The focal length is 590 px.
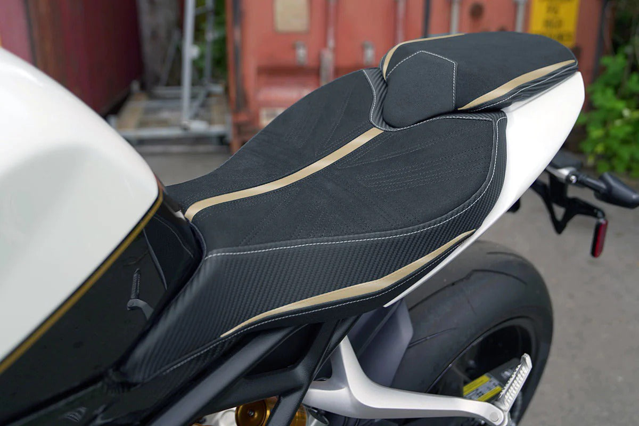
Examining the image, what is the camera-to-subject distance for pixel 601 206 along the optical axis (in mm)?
3164

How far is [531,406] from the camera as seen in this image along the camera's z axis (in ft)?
6.07

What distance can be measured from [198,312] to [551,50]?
2.79ft

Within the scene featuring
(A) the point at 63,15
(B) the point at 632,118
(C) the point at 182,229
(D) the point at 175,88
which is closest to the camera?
(C) the point at 182,229

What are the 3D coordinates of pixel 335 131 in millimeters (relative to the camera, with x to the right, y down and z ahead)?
(30, -152, 1097)

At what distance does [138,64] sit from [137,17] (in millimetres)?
570

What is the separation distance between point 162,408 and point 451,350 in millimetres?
617

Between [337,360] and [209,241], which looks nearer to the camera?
[209,241]

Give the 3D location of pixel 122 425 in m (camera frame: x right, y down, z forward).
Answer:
(-0.25, 0.27, 0.75)

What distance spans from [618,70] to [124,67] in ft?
15.1

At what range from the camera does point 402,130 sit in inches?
40.8

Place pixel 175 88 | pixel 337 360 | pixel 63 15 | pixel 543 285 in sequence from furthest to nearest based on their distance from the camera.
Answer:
pixel 175 88
pixel 63 15
pixel 543 285
pixel 337 360

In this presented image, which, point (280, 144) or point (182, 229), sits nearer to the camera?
point (182, 229)

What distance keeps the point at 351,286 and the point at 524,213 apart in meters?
2.60

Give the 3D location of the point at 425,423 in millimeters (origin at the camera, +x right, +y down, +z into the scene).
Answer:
(216, 429, 1196)

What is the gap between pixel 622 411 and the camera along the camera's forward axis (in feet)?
5.97

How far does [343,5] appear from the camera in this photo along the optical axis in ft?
12.0

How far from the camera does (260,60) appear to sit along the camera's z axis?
3.75m

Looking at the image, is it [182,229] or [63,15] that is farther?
[63,15]

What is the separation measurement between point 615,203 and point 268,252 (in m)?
0.77

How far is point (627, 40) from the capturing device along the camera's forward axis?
415 centimetres

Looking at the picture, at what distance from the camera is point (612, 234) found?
9.64ft

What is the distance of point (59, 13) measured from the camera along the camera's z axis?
14.1 feet
